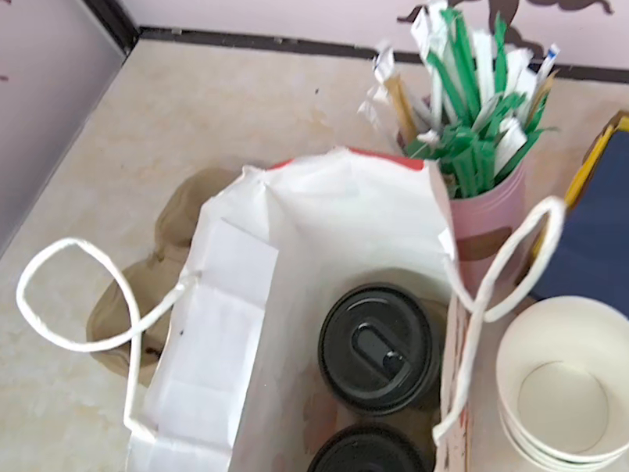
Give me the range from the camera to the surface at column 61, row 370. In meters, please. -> Somewhere near 0.618 m.
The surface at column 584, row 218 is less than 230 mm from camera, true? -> no
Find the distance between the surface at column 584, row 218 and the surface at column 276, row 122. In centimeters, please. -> Straight line: 39.4 cm.
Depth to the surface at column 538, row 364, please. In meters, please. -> Approximately 0.358 m.
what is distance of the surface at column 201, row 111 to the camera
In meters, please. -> Around 0.741 m.
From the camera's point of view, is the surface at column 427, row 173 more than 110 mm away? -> yes
